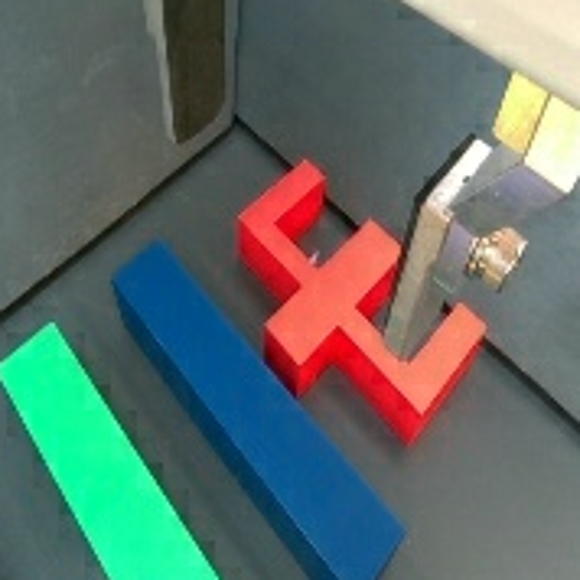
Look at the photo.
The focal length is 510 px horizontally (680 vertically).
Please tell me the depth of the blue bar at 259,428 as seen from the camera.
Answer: 27 centimeters
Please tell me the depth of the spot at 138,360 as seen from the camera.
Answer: 33 centimeters
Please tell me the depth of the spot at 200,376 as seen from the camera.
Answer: 28 centimeters
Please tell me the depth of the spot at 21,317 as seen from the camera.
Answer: 34 centimeters
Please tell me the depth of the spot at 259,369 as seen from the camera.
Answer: 28 centimeters
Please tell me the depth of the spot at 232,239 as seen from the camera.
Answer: 38 centimeters
